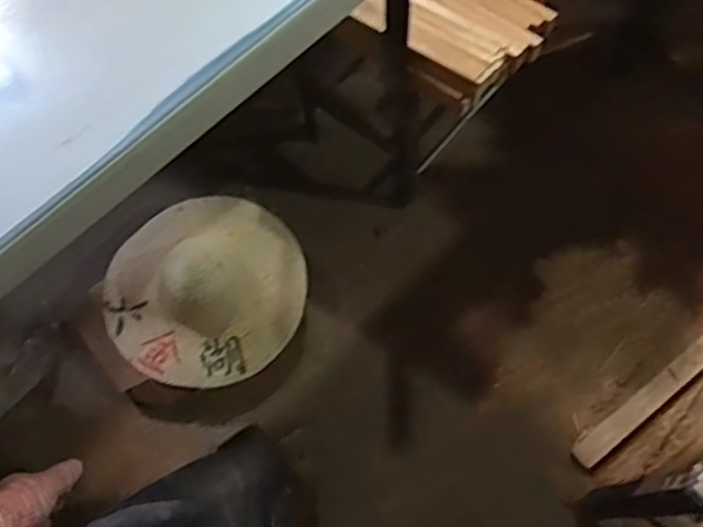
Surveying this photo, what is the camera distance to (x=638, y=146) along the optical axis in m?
1.630

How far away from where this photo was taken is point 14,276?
669 millimetres

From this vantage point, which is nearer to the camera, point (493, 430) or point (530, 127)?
point (493, 430)

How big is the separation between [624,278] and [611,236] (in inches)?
4.00

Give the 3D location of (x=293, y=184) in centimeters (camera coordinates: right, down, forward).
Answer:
(-14.1, -19.2, 169.8)

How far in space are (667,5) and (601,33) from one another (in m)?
0.155

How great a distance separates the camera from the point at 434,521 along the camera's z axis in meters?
1.465

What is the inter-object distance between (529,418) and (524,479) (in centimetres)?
12.3

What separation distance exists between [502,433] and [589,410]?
0.184 m

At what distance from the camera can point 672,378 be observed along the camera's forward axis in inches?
57.79

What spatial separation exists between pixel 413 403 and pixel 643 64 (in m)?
0.940

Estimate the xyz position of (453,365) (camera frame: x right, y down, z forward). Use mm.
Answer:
(220, 220, 1515)

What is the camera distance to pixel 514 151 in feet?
5.315

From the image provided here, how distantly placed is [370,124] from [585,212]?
53.1 centimetres

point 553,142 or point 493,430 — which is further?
point 553,142

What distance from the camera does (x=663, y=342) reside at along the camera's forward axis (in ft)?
4.891

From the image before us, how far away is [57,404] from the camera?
1514 mm

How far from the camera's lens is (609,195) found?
1.612 metres

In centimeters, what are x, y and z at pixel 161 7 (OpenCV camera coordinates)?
(-27.1, -36.6, 100.5)

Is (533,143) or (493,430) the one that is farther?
(533,143)

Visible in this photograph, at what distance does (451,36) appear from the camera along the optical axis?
1155mm
